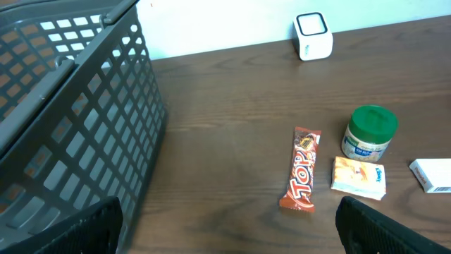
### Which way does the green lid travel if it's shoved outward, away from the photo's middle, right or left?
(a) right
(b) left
(a)

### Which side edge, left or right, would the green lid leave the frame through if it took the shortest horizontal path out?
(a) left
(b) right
(b)

